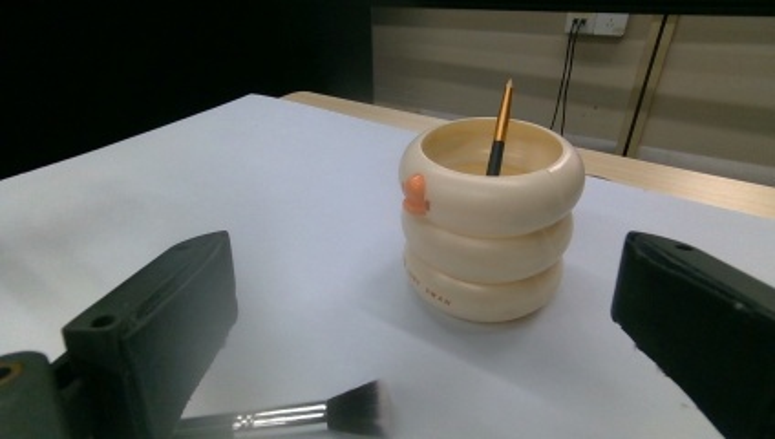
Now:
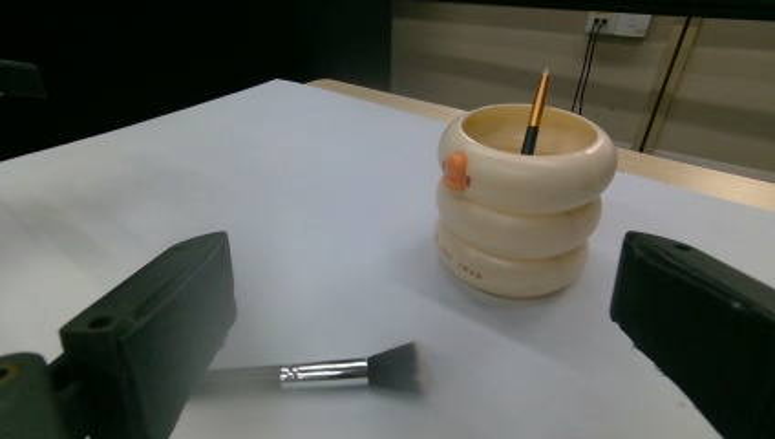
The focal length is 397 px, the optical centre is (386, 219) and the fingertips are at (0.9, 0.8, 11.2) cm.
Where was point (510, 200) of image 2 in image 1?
[474, 223]
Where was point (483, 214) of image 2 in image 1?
[448, 239]
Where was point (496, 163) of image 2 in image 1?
[456, 185]
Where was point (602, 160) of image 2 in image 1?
[566, 177]
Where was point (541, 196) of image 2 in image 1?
[506, 218]
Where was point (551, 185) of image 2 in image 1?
[514, 207]
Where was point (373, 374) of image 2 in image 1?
[332, 418]
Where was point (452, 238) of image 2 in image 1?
[419, 263]
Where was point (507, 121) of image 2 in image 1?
[473, 135]
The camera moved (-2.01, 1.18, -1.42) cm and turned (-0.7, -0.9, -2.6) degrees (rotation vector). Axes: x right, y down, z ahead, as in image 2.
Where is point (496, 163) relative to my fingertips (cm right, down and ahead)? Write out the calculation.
In image 1: (456, 185)
Lens distortion: small
Corrected for the turn = (456, 185) rotated by (0.7, 0.9, 2.6) degrees = (464, 183)
Parallax in x = 464 − 496 = -32 px
Pixels from centre = 464 − 386 = 78 px
Depth = (focal length × move right − pixels from centre × move ahead) ÷ parallax = (397 × (-2.01) − 78 × (-1.42)) ÷ (-32) = (-797.97 − (-110.76)) ÷ (-32) = -687.21 ÷ (-32) = 21.5 cm
Right of the camera = (x − centre x) × depth ÷ focal length = (496 − 386) × 21.5 ÷ 397 = 6.0 cm
Down from the camera = (y − centre y) × depth ÷ focal length = (163 − 219) × 21.5 ÷ 397 = -3.0 cm
Offset = (right, down, depth) − fingertips = (6.0, -3.0, 21.5) − (0.9, 0.8, 11.2) = (5.1, -3.8, 10.3) cm
Would closing now pinch that exact spot? no
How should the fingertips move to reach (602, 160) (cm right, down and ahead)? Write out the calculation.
In image 1: (566, 177)
Lens distortion: small
Corrected for the turn = (566, 177) rotated by (0.7, 0.9, 2.6) degrees = (576, 180)
Parallax in x = 576 − 602 = -26 px
Pixels from centre = 576 − 386 = 190 px
Depth = (focal length × move right − pixels from centre × move ahead) ÷ parallax = (397 × (-2.01) − 190 × (-1.42)) ÷ (-26) = (-797.97 − (-269.8)) ÷ (-26) = -528.17 ÷ (-26) = 20.3 cm
Right of the camera = (x − centre x) × depth ÷ focal length = (602 − 386) × 20.3 ÷ 397 = 11.0 cm
Down from the camera = (y − centre y) × depth ÷ focal length = (160 − 219) × 20.3 ÷ 397 = -3.0 cm
Offset = (right, down, depth) − fingertips = (11.0, -3.0, 20.3) − (0.9, 0.8, 11.2) = (10.1, -3.8, 9.1) cm
Would closing now pinch that exact spot? no
